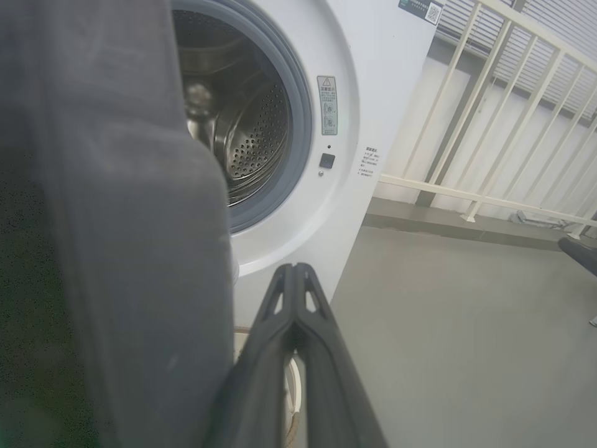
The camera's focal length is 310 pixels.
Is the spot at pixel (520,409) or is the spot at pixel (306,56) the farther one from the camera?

The spot at pixel (520,409).

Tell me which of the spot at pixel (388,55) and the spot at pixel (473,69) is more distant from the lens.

The spot at pixel (473,69).

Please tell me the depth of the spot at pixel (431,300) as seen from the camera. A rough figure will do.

103 centimetres.

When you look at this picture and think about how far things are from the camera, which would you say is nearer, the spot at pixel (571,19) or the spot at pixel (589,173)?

The spot at pixel (571,19).

